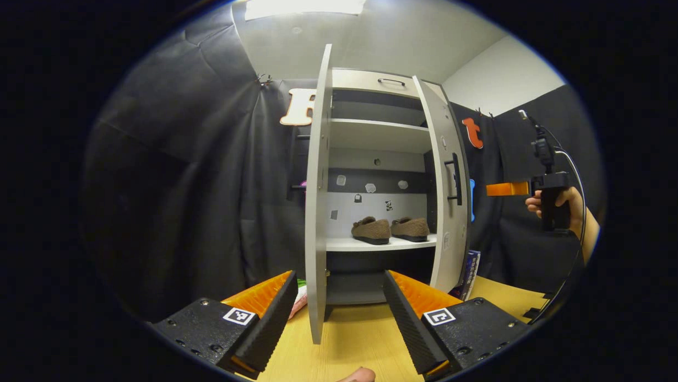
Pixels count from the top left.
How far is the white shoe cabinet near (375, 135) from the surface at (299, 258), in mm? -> 744 millimetres
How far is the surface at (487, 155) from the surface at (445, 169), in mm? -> 846 millimetres
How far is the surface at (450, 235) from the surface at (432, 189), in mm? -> 446 millimetres
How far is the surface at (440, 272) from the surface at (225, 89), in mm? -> 1073 millimetres
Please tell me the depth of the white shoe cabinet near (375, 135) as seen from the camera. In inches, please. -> 26.4 inches
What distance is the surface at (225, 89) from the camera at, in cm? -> 53.8 centimetres
